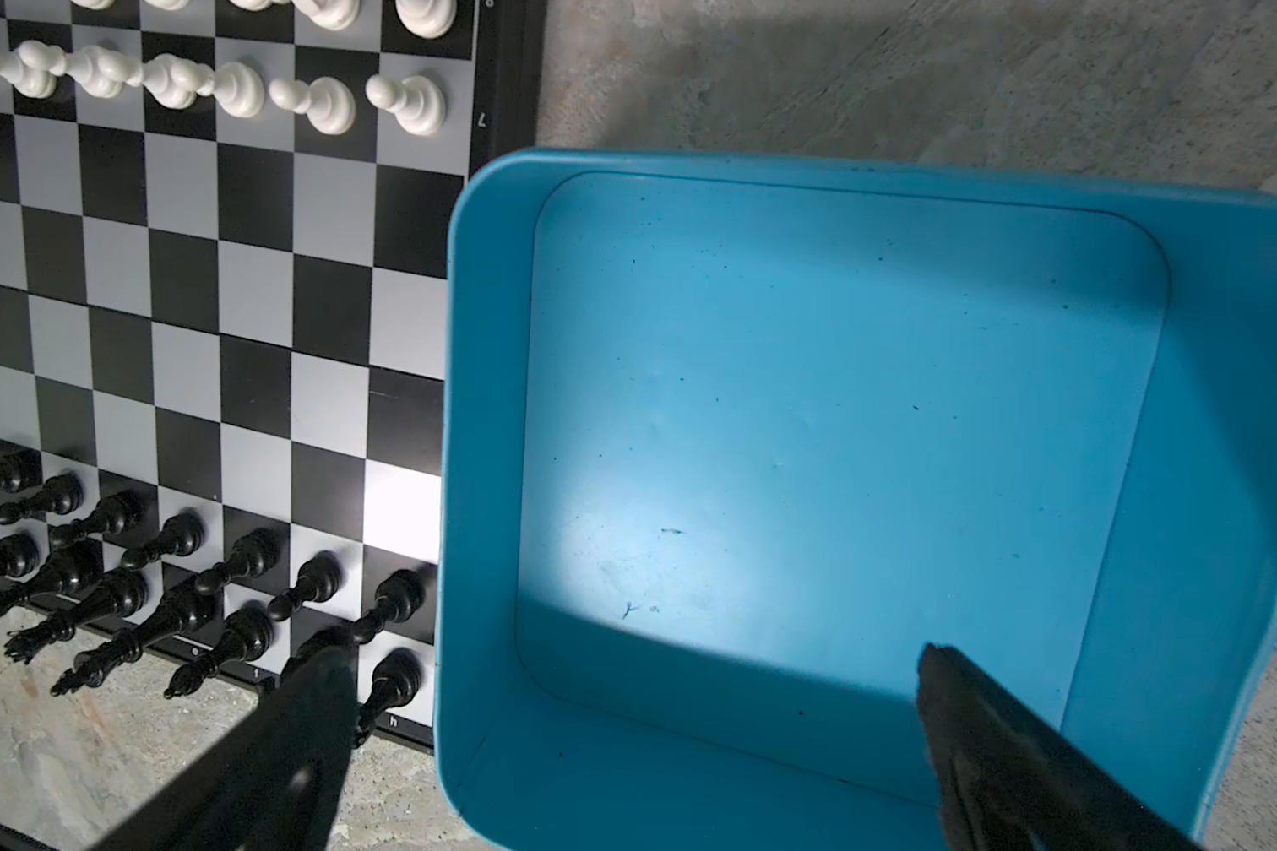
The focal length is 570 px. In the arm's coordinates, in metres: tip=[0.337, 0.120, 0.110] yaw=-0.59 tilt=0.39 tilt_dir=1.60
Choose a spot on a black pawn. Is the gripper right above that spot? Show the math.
Black pawn: at (319, 576)
Spot straight below the gripper: (697, 468)
Error right in the picture: about -0.139 m
Error up in the picture: about -0.044 m
Picture right, in the arm's axes = (cos(yaw), sin(yaw)) = (cos(-0.59), sin(-0.59)) = (0.831, -0.556)
Picture up, in the arm's axes = (-sin(yaw), cos(yaw)) = (0.556, 0.831)
Move = error right * picture right + error up * picture up = -0.139 * (0.831, -0.556) + (-0.044) * (0.556, 0.831) = (-0.140, 0.041) m
New position = tip + move = (0.337, 0.120) + (-0.140, 0.041) = (0.197, 0.161) m
Length of the move = sqrt((-0.140)^2 + 0.041^2) = 0.146 m
Lined up (within 0.02 m)? 0.146 >= 0.02, so no
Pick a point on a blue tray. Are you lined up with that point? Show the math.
Blue tray: at (849, 414)
Spot straight below the gripper: (697, 468)
Error right in the picture: about 0.047 m
Error up in the picture: about 0.020 m
Picture right, in the arm's axes = (cos(yaw), sin(yaw)) = (cos(-0.59), sin(-0.59)) = (0.831, -0.556)
Picture up, in the arm's axes = (-sin(yaw), cos(yaw)) = (0.556, 0.831)
Move = error right * picture right + error up * picture up = 0.047 * (0.831, -0.556) + 0.020 * (0.556, 0.831) = (0.050, -0.010) m
New position = tip + move = (0.337, 0.120) + (0.050, -0.010) = (0.387, 0.110) m
Length of the move = sqrt(0.050^2 + (-0.010)^2) = 0.051 m
Lined up (within 0.02 m)? 0.051 >= 0.02, so no
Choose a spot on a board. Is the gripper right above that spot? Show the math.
Board: at (179, 276)
Spot straight below the gripper: (697, 468)
Error right in the picture: about -0.191 m
Error up in the picture: about 0.060 m
Picture right, in the arm's axes = (cos(yaw), sin(yaw)) = (cos(-0.59), sin(-0.59)) = (0.831, -0.556)
Picture up, in the arm's axes = (-sin(yaw), cos(yaw)) = (0.556, 0.831)
Move = error right * picture right + error up * picture up = -0.191 * (0.831, -0.556) + 0.060 * (0.556, 0.831) = (-0.125, 0.156) m
New position = tip + move = (0.337, 0.120) + (-0.125, 0.156) = (0.212, 0.276) m
Length of the move = sqrt((-0.125)^2 + 0.156^2) = 0.200 m
Lined up (within 0.02 m)? 0.200 >= 0.02, so no
